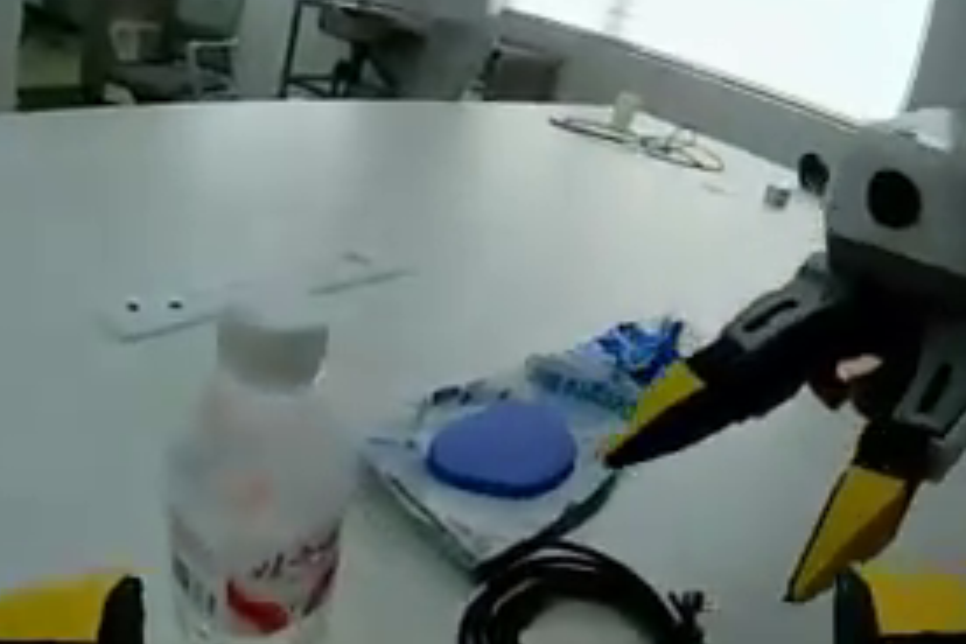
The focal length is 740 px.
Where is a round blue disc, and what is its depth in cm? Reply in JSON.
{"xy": [512, 449], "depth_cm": 45.2}
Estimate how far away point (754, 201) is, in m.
1.410
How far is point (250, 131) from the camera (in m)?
1.039
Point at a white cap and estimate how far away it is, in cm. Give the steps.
Pixel: (271, 337)
Edge pixels: (218, 344), (327, 344)
Size in pixels = 327 - 218 = 109 px
Real size: about 3.1 cm
Distance from the camera = focal length * real size / size in pixels = 740 * 3.1 / 109 = 21.0 cm
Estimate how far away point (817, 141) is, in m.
2.365
